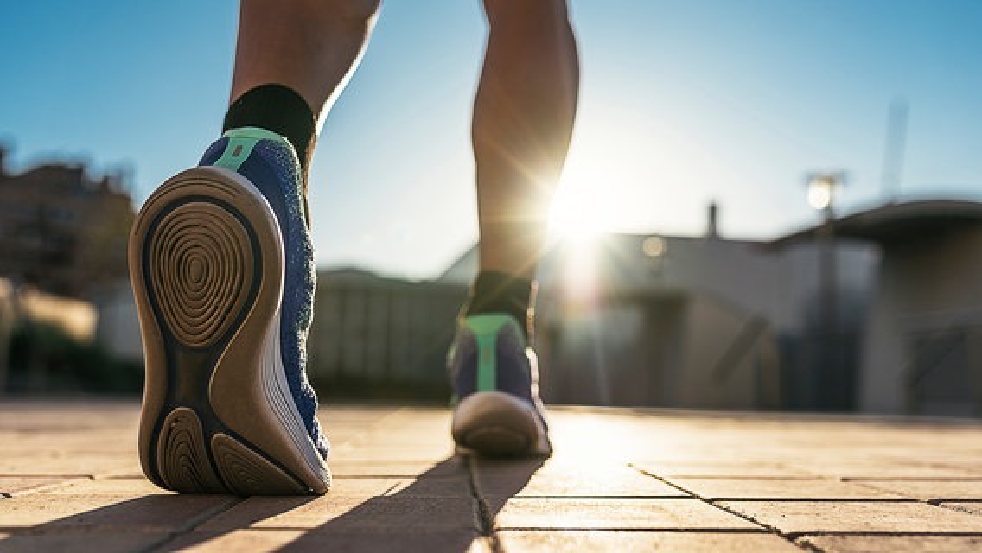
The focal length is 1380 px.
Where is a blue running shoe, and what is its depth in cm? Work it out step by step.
Location: (227, 325)
Edges: (227, 135), (230, 491)
Size in the image = sqrt((230 - 227)^2 + (491 - 135)^2) = 356 px
Real size: about 21.3 cm
Depth = focal length * real size / size in the image = 1380 * 21.3 / 356 = 82.6 cm
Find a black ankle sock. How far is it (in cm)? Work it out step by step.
Location: (277, 118)
Edges: (239, 97), (315, 139)
Size in the image = sqrt((315 - 239)^2 + (139 - 97)^2) = 87 px
Real size: about 5.7 cm
Depth = focal length * real size / size in the image = 1380 * 5.7 / 87 = 90.4 cm
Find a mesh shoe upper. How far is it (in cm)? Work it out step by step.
Location: (296, 249)
Edges: (258, 132), (324, 457)
Size in the image = sqrt((324 - 258)^2 + (457 - 132)^2) = 332 px
Real size: about 21.0 cm
Depth = focal length * real size / size in the image = 1380 * 21.0 / 332 = 87.3 cm
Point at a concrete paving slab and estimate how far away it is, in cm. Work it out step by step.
Location: (346, 515)
Edges: (201, 526), (474, 508)
Size in the image = sqrt((474 - 201)^2 + (526 - 508)^2) = 274 px
Real size: about 15.5 cm
Depth = focal length * real size / size in the image = 1380 * 15.5 / 274 = 78.1 cm
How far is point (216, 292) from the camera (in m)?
0.811
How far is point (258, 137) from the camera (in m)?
0.874
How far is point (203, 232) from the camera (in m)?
0.809
